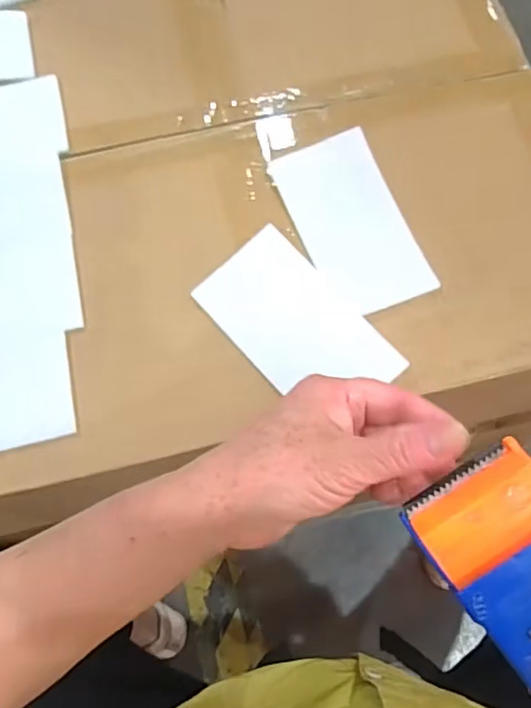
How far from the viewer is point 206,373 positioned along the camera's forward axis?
40.8cm

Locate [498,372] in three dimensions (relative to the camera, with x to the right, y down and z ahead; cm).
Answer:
(16.2, 1.4, 39.6)

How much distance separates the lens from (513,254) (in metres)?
0.422

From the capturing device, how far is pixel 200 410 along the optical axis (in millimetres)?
399

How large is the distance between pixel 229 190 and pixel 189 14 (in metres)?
0.213

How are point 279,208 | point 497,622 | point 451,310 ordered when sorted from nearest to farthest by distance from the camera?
1. point 497,622
2. point 451,310
3. point 279,208

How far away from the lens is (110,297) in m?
0.440

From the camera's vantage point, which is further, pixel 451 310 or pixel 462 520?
pixel 451 310

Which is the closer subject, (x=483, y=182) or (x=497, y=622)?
(x=497, y=622)

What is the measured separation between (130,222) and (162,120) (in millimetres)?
115

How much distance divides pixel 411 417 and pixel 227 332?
0.178 m

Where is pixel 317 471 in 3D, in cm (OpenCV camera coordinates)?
(2.1, 4.8, 23.4)

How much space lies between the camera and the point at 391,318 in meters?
0.412

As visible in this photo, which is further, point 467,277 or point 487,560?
point 467,277

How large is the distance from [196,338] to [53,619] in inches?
8.90

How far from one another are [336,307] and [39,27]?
382mm

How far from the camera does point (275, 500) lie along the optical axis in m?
0.234

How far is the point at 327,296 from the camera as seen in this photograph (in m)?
0.417

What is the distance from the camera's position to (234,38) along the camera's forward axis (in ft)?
1.858

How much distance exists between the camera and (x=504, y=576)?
22.5cm

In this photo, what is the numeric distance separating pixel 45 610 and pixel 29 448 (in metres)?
0.180

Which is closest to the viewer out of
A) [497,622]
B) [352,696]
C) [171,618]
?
[497,622]

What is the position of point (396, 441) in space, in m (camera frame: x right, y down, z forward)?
(0.054, 0.036, 0.234)
